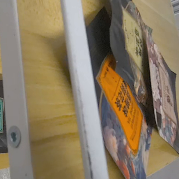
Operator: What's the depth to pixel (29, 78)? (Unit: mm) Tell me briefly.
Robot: Somewhere near 92 mm.
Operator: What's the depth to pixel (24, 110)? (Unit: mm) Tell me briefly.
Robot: Somewhere near 89 mm.
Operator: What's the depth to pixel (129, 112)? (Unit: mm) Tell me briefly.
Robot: Somewhere near 147 mm.
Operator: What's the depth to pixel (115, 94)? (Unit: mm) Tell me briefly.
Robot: Somewhere near 135 mm.
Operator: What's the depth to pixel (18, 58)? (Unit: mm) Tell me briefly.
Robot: Somewhere near 90 mm.
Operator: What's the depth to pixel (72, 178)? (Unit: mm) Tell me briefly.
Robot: Somewhere near 104 mm.
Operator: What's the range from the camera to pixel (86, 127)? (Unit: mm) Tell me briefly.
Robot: That's 80 mm.
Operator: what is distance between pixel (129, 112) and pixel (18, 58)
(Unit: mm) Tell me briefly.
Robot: Roughly 78 mm.
